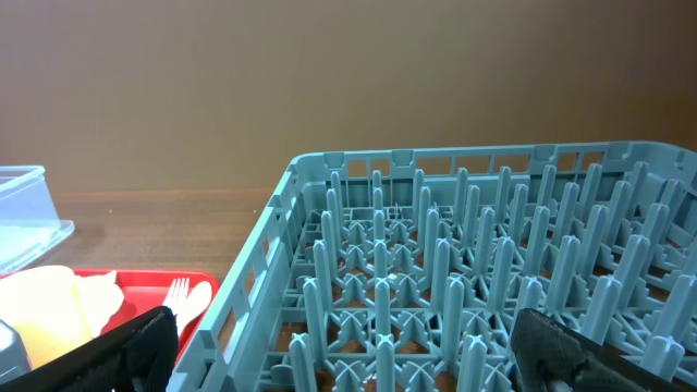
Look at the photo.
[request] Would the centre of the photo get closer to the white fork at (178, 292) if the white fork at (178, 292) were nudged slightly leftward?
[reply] no
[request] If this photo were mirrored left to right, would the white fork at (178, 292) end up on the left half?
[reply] no
